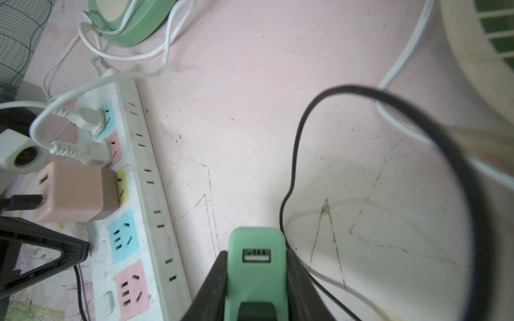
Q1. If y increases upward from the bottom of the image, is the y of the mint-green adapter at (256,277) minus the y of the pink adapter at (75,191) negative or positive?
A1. negative

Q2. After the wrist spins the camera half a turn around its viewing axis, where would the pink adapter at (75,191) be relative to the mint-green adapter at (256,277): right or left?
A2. right

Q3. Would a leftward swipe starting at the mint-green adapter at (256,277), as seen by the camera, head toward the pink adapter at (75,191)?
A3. yes

